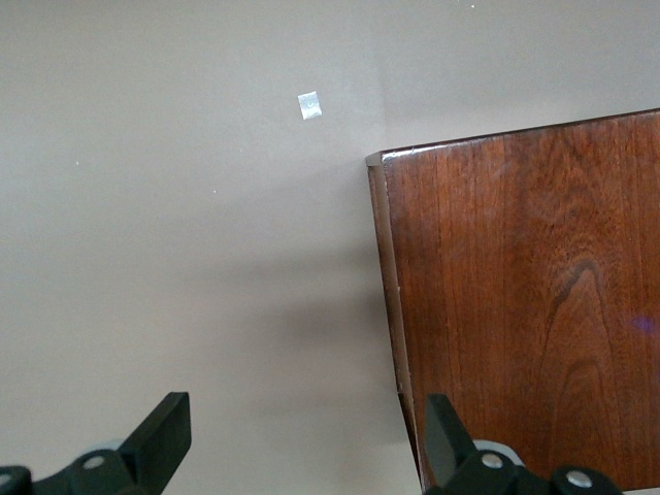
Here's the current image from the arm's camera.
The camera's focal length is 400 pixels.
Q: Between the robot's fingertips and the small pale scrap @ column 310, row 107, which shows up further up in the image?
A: the small pale scrap @ column 310, row 107
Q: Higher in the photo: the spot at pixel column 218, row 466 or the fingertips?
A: the fingertips
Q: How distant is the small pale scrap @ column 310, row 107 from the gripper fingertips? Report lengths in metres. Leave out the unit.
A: 0.419
